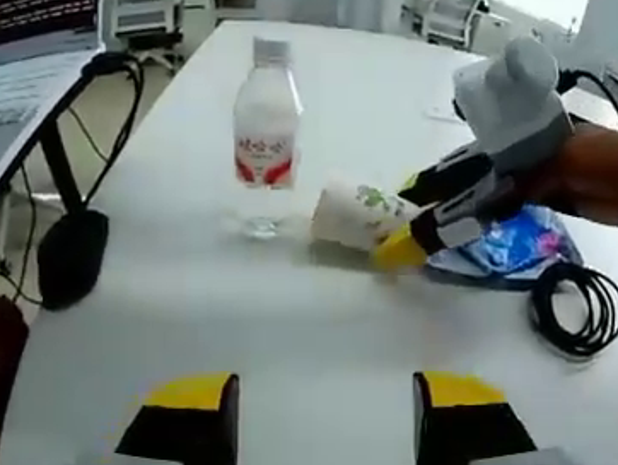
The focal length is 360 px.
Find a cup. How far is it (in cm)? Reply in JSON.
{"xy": [357, 216], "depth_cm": 28.7}
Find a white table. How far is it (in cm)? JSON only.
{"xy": [332, 86], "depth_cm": 61.9}
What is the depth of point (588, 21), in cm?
226.9
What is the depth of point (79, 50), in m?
0.252
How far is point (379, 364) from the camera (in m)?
0.246
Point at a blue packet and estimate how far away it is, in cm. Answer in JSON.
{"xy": [511, 241], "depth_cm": 34.0}
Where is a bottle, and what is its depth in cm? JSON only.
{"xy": [267, 137], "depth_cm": 25.1}
